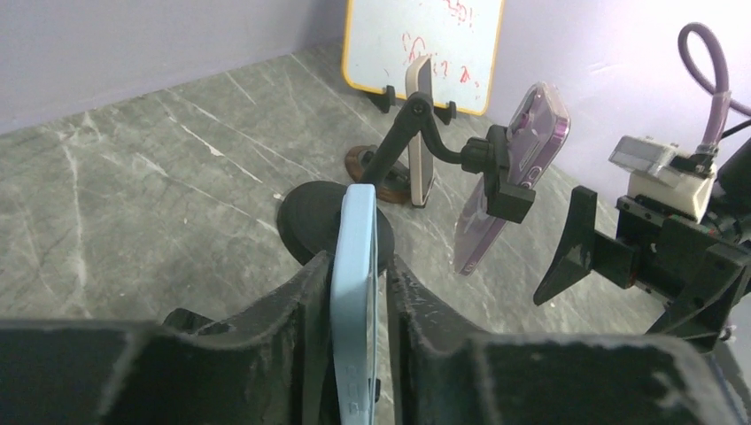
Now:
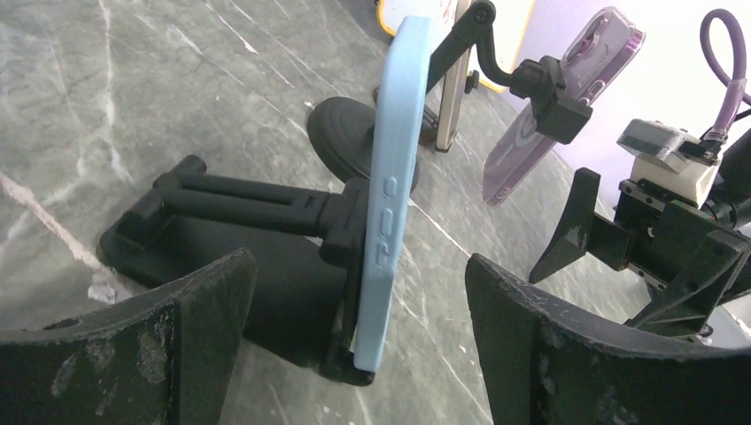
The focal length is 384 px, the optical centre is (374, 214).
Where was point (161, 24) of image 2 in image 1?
[127, 156]
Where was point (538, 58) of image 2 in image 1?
[515, 72]
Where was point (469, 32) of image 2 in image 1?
[411, 123]
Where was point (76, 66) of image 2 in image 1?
[47, 233]
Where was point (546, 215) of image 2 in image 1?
[539, 241]
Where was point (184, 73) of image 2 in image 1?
[151, 203]
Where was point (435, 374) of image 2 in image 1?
out of view
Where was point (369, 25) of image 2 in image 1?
[338, 80]
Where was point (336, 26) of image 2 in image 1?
[303, 94]
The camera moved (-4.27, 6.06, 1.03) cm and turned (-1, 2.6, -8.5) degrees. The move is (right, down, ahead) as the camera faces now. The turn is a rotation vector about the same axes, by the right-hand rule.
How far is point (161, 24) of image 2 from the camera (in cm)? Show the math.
Match in image 1: (127, 156)
Lens distortion: small
With the camera's turn undone = (127, 156) rotated by (1, -2.6, 8.5) degrees = (113, 109)
Shift in y = 109 - 24 = 85 px
Pixels from centre = 109 - 214 = -105 px
Depth = (focal length * move down - pixels from centre * move ahead) / shift = (384 * 6.06 - (-105) * 1.03) / 85 = (2327.04 - (-108.15)) / 85 = 2435.19 / 85 = 28.6 cm
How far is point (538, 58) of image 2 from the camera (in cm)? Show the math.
Match in image 1: (515, 72)
Lens distortion: small
With the camera's turn undone = (515, 72) rotated by (1, -2.6, 8.5) degrees = (516, 88)
Shift in y = 88 - 58 = 30 px
Pixels from centre = 88 - 214 = -126 px
Depth = (focal length * move down - pixels from centre * move ahead) / shift = (384 * 6.06 - (-126) * 1.03) / 30 = (2327.04 - (-129.78)) / 30 = 2456.82 / 30 = 81.9 cm
